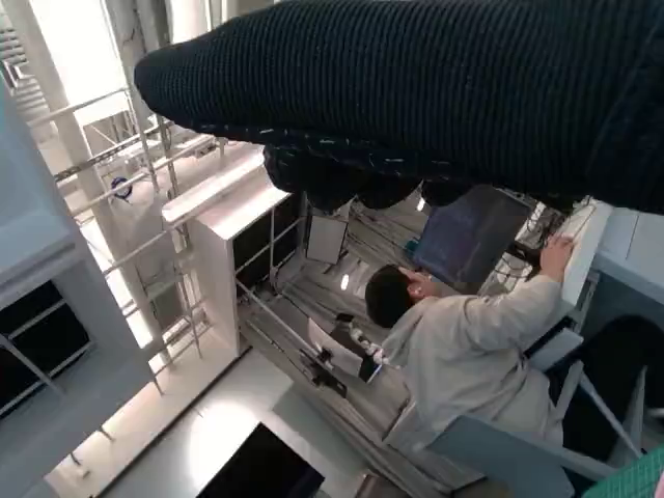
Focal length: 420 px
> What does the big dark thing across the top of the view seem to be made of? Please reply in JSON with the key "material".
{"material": "ribbed knit fabric"}
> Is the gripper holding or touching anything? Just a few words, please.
Nothing that can be seen
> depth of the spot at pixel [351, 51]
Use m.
Around 0.065 m.
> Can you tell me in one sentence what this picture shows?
A tilted view of a bright indoor workspace where a dark-haired person in a light top is near a screen and lots of cables, with dark ribbed fabric covering the top of the view.
